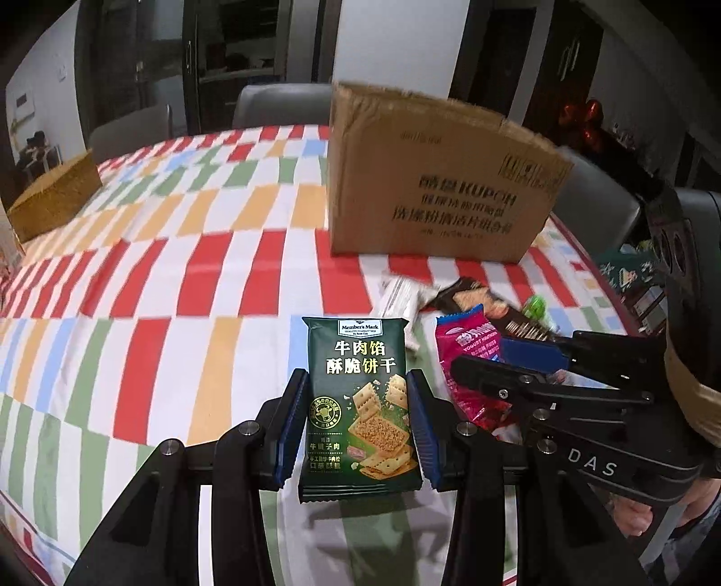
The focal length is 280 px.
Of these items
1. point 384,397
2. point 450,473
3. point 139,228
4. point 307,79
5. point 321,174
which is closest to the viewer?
point 450,473

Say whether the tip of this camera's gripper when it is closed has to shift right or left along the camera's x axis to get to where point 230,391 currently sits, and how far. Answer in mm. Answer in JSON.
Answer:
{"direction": "left", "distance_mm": 89}

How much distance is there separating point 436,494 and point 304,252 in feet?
0.789

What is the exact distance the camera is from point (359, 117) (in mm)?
163

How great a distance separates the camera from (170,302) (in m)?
0.214

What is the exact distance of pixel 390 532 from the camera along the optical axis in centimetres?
12.8

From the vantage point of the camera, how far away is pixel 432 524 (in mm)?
132

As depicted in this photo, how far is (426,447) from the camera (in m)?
0.082

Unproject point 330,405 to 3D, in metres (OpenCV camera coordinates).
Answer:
(-0.011, 0.042, 0.113)

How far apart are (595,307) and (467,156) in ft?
0.967

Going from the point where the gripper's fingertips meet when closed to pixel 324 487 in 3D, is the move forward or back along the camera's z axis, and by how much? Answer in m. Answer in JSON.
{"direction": "back", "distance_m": 0.034}

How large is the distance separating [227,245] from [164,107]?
2.206 ft

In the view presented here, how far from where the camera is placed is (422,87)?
41.34 inches

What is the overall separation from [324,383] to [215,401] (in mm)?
104

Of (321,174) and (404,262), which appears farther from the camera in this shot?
(321,174)

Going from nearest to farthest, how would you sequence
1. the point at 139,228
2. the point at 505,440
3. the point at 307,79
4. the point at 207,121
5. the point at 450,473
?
the point at 450,473 < the point at 505,440 < the point at 139,228 < the point at 307,79 < the point at 207,121

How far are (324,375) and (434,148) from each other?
0.599 feet

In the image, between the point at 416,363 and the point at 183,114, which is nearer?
the point at 416,363

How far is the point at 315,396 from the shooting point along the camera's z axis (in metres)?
0.115

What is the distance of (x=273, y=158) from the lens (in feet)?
1.379

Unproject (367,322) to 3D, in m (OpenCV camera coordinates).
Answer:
(0.005, 0.007, 0.131)

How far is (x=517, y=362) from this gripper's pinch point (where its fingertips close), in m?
0.101

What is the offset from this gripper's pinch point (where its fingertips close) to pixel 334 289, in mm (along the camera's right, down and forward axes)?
(-20, -50, 114)

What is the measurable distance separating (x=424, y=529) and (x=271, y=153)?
0.557 m

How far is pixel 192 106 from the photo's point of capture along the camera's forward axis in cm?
102.3

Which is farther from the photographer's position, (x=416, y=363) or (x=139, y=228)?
(x=139, y=228)

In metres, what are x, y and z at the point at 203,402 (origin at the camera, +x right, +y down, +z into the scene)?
(-0.109, 0.068, 0.166)
